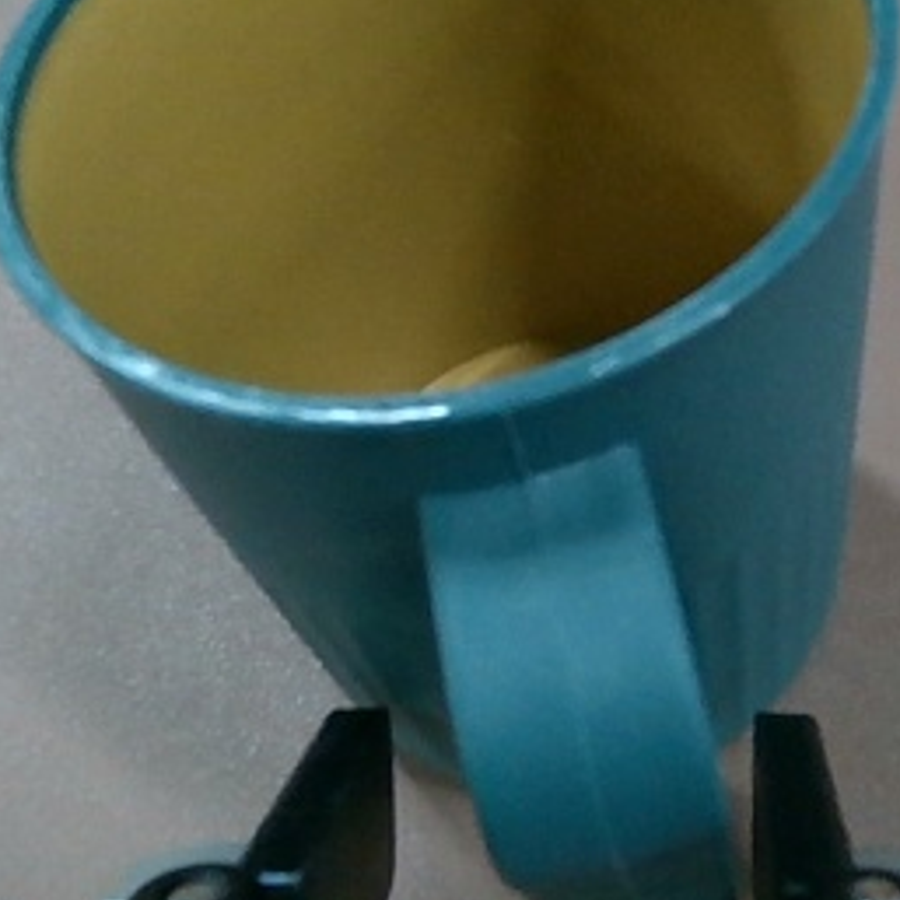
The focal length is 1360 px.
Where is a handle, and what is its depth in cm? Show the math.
Pixel: (576, 695)
Opposite edges: (465, 763), (700, 708)
Span in the image = √((700 − 465)² + (763 − 708)²) = 241 px
Physical span ≈ 1.7 cm
Distance from the camera = focal length × physical span / span in the image = 1360 × 1.7 / 241 = 9.6 cm
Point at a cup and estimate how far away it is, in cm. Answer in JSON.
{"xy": [435, 148], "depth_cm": 17.2}
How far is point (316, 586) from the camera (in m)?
0.122
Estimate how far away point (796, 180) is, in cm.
14.8
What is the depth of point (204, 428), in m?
0.103
